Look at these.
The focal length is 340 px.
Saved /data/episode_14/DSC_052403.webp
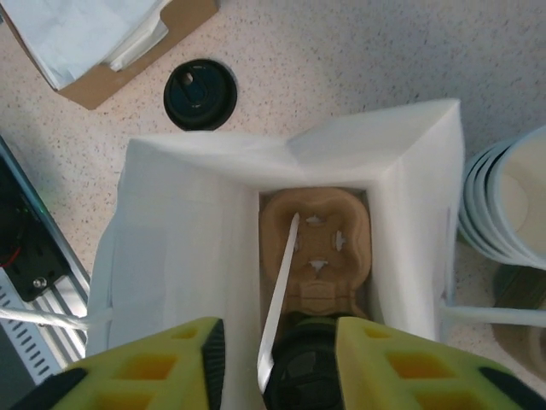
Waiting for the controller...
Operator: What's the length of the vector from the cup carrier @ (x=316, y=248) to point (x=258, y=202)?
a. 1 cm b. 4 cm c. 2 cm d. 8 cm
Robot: d
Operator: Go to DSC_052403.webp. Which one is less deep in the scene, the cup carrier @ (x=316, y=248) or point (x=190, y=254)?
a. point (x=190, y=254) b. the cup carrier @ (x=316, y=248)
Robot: a
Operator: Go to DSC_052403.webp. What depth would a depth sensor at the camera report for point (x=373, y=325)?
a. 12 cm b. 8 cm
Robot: b
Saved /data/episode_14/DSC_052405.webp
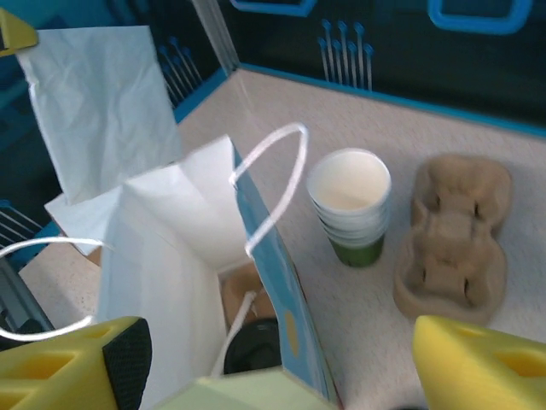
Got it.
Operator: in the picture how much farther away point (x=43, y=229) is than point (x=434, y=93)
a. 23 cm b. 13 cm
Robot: b
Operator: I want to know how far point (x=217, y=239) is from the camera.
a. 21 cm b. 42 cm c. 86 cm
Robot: b
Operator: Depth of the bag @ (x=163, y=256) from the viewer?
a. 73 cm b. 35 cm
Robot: b
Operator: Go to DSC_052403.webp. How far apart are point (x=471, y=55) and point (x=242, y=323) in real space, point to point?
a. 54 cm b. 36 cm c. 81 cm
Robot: b
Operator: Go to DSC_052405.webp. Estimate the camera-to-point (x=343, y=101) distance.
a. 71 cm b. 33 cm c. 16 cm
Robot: a
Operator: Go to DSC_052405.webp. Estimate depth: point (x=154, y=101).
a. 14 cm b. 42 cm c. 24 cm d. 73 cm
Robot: b
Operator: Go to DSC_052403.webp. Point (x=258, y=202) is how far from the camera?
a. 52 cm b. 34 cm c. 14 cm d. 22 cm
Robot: b
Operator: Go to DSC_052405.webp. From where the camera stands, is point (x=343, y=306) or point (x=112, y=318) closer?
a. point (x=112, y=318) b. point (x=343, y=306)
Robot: a
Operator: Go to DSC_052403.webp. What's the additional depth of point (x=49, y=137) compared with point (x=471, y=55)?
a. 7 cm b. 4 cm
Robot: a
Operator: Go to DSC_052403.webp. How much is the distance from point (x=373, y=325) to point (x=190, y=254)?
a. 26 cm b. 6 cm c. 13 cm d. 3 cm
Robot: c
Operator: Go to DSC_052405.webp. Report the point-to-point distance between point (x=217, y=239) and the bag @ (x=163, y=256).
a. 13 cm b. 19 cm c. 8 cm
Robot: c
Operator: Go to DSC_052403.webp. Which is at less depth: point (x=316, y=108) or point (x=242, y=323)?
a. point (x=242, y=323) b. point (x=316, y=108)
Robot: a
